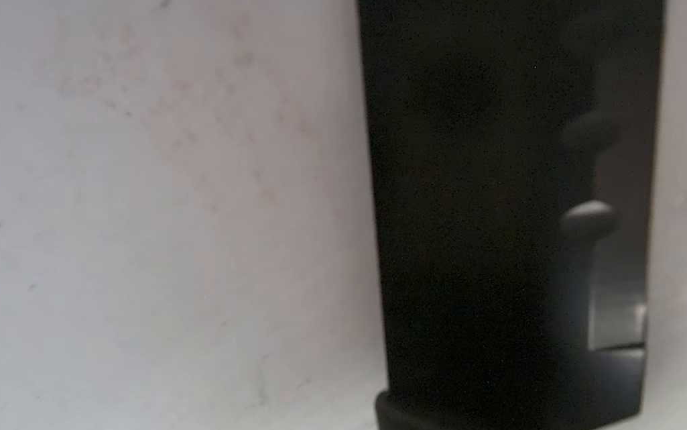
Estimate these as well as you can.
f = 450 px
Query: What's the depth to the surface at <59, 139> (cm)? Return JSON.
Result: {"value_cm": 8.1}
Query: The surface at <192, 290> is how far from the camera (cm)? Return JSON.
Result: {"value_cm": 8.2}
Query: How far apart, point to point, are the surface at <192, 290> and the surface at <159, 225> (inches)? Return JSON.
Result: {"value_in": 0.4}
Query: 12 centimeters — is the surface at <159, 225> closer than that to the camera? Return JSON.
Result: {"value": true}
